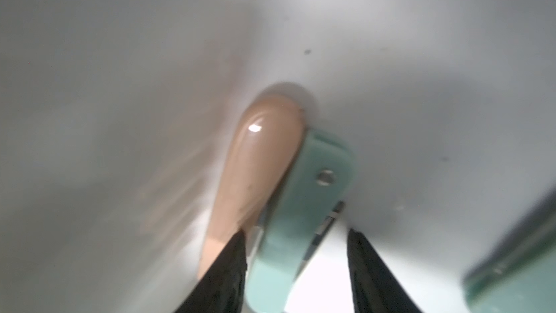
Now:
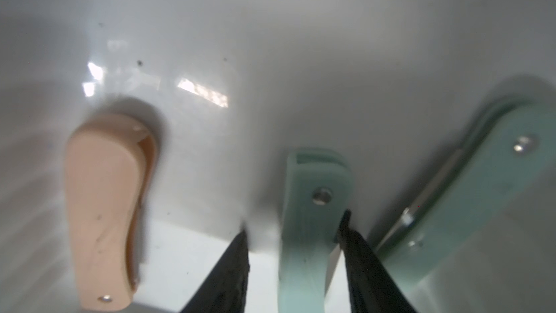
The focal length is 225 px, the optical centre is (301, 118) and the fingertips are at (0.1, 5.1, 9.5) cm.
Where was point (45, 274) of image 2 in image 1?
[183, 237]
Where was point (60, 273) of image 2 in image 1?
[189, 239]
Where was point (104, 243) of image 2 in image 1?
[243, 214]
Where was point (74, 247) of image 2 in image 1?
[212, 216]
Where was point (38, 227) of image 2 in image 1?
[195, 191]
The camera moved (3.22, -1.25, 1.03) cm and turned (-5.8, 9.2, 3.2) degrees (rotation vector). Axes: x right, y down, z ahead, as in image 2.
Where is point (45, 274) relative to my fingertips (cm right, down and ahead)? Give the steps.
Match in image 1: (183, 237)
Lens distortion: small
Corrected for the turn = (183, 237) rotated by (5.8, -9.2, -3.2) degrees = (147, 227)
Parallax in x = 147 - 45 = 102 px
Pixels from centre = 147 - 301 = -154 px
Depth = (focal length · move right - pixels from centre · move ahead) / parallax = (225 · 3.22 - (-154) · 1.03) / 102 = (724.5 - (-158.62)) / 102 = 883.12 / 102 = 8.7 cm
Right of the camera ≈ -9.9 cm
Down from the camera ≈ 5.7 cm
From the fingertips = (right, down, depth) - fingertips = (-9.9, 5.7, 8.7) - (0.1, 5.1, 9.5) = (-10.0, 0.6, -0.8) cm
Between the fingers? no
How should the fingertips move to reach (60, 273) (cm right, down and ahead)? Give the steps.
Match in image 1: (189, 239)
Lens distortion: small
Corrected for the turn = (189, 239) rotated by (5.8, -9.2, -3.2) degrees = (154, 228)
Parallax in x = 154 - 60 = 94 px
Pixels from centre = 154 - 301 = -147 px
Depth = (focal length · move right - pixels from centre · move ahead) / parallax = (225 · 3.22 - (-147) · 1.03) / 94 = (724.5 - (-151.41)) / 94 = 875.91 / 94 = 9.3 cm
Right of the camera ≈ -10.0 cm
Down from the camera ≈ 6.0 cm
From the fingertips = (right, down, depth) - fingertips = (-10.0, 6.0, 9.3) - (0.1, 5.1, 9.5) = (-10.1, 0.9, -0.2) cm
Between the fingers? no
